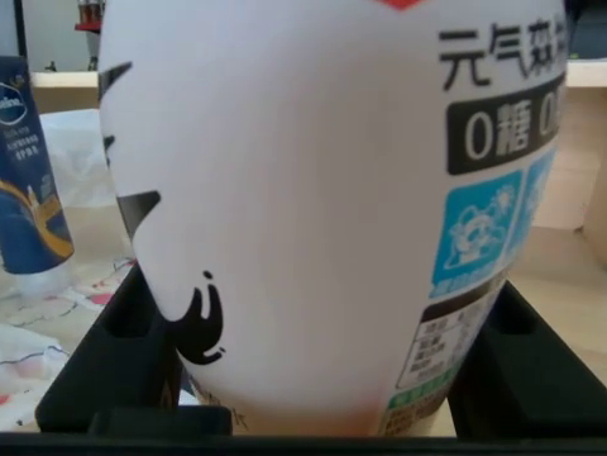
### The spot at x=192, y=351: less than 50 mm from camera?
no

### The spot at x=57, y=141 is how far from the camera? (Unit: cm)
39.1

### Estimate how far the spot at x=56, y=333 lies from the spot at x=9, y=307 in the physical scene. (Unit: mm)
77

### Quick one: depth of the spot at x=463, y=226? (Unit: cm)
5.9

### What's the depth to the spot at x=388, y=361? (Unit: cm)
6.8

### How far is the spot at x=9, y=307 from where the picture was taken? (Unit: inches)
13.3

